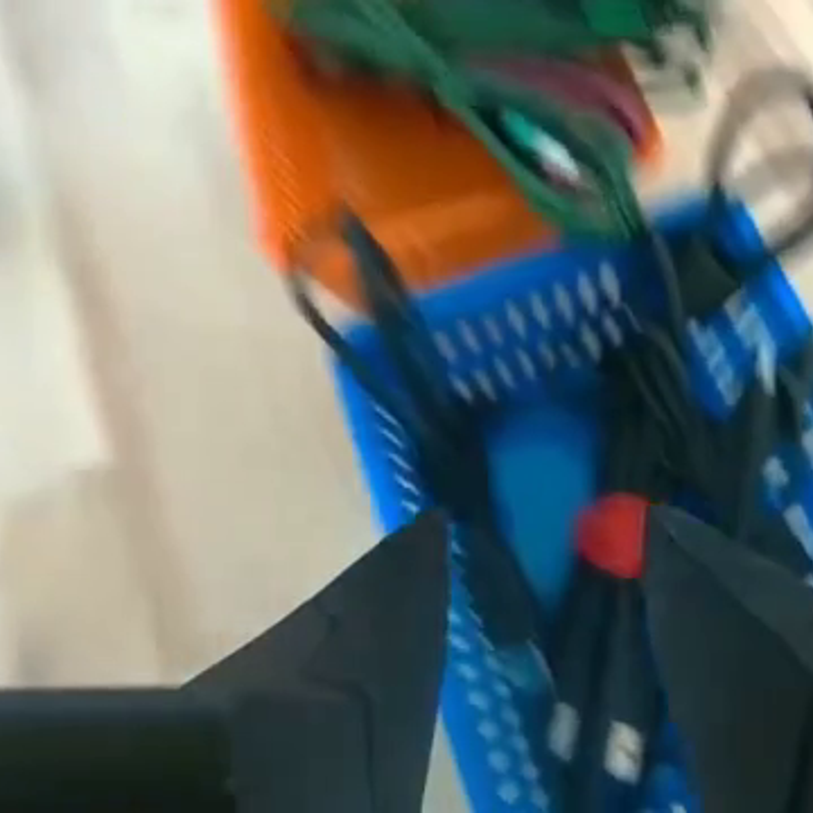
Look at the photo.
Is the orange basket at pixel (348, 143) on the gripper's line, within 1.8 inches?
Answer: No
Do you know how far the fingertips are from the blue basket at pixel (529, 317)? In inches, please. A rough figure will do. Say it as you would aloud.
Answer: Four inches
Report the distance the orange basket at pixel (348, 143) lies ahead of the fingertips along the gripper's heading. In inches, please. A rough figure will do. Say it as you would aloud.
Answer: Eight inches
